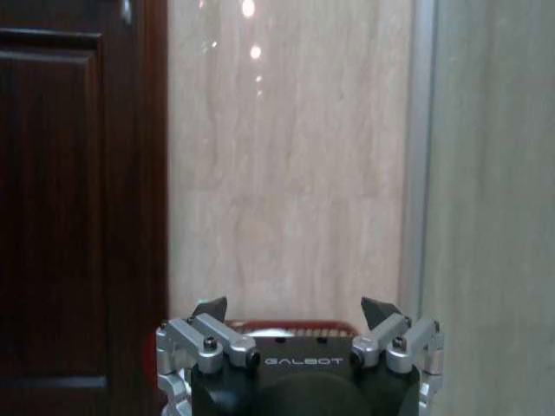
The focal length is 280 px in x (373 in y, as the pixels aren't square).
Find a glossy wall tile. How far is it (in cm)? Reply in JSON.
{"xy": [288, 88], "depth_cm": 58.4}
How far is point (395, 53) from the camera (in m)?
0.591
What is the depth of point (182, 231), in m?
0.591
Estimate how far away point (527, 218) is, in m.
0.613
